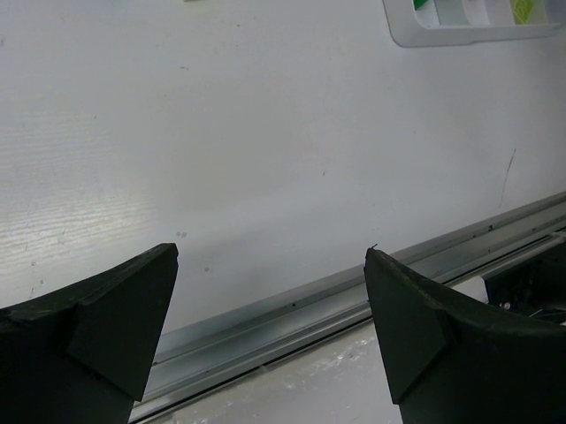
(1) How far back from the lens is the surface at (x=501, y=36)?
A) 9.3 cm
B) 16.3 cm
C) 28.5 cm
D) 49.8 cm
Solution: D)
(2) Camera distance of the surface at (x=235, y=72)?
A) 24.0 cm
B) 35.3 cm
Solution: B)
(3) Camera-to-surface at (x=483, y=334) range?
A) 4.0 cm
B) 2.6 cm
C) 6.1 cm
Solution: C)
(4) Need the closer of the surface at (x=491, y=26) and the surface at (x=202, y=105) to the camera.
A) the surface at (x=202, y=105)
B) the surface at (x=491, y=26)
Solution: A)
